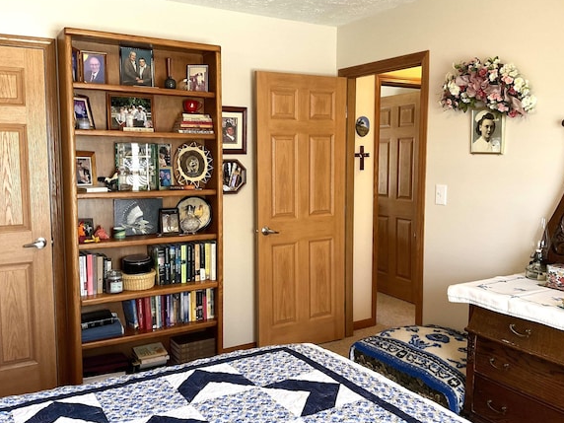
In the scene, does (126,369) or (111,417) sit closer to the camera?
(111,417)

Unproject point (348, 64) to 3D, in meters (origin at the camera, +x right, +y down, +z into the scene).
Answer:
(0.53, -1.16, 4.12)

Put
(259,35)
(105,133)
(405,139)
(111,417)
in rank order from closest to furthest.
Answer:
(111,417), (105,133), (259,35), (405,139)

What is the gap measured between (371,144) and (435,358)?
87.8 inches

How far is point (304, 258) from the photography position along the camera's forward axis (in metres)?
4.02

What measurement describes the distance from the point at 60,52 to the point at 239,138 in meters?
1.31

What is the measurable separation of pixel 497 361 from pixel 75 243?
2.31 meters

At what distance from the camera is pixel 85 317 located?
3.20m

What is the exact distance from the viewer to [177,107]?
3.54 meters

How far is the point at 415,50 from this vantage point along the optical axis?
138 inches

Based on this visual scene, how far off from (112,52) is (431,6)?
2061 millimetres

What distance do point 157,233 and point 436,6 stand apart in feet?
7.65

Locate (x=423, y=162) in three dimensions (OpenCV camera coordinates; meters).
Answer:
(0.94, -0.33, 3.47)

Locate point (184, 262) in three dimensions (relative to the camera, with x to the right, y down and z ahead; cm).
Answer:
(-64, 34, 346)

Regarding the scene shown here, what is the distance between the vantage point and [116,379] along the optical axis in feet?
6.22

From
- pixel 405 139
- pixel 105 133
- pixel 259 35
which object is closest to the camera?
pixel 105 133

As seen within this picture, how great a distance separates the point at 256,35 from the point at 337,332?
241cm

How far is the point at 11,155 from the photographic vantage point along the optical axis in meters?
3.10

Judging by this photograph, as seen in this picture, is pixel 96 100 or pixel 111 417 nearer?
pixel 111 417

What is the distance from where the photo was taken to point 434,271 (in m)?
3.44

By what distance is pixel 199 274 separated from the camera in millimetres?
3507

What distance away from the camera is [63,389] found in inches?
71.5

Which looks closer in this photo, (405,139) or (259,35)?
(259,35)
